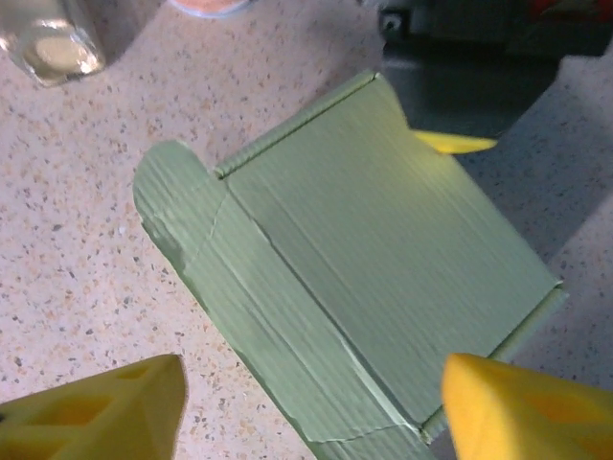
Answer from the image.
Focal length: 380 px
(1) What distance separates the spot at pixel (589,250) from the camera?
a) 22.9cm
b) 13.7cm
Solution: a
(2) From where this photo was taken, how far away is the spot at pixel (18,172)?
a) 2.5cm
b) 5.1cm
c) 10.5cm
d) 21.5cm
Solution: d
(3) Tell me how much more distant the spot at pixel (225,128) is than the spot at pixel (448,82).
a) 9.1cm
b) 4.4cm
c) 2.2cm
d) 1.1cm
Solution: a
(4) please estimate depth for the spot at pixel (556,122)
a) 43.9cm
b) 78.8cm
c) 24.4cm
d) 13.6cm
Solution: c
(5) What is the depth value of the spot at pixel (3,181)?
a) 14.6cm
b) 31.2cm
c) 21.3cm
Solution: c
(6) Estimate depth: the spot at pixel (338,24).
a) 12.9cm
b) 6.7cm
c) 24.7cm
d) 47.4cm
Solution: c
